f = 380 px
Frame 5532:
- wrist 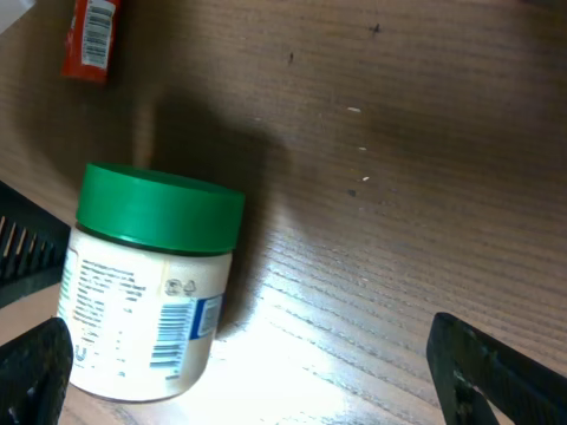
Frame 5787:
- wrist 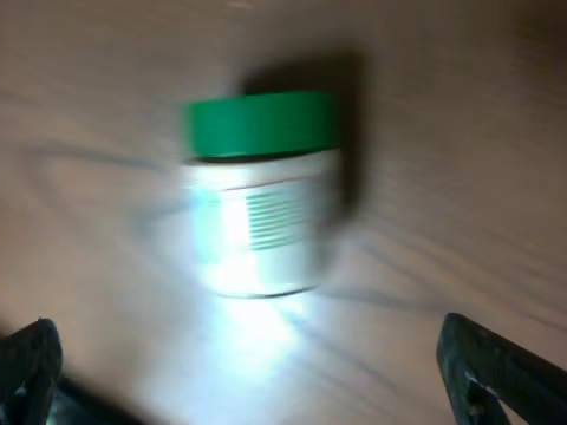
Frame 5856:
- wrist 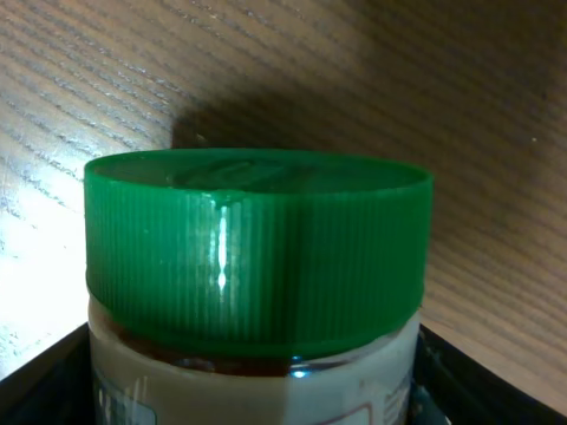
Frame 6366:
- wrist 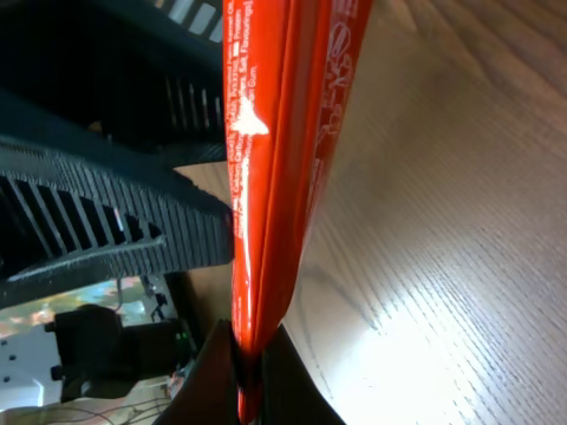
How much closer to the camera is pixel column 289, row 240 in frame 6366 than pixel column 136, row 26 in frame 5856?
3.0 cm
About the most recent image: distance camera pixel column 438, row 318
28.5 cm
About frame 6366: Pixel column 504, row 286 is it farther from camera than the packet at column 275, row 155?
yes
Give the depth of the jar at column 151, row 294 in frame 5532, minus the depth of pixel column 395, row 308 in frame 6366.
-18.1 cm
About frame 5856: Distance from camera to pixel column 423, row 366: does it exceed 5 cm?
yes
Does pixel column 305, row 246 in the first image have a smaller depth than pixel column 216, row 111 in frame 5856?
no
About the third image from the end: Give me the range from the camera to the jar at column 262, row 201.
15.9 cm
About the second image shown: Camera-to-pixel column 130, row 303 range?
26.1 cm
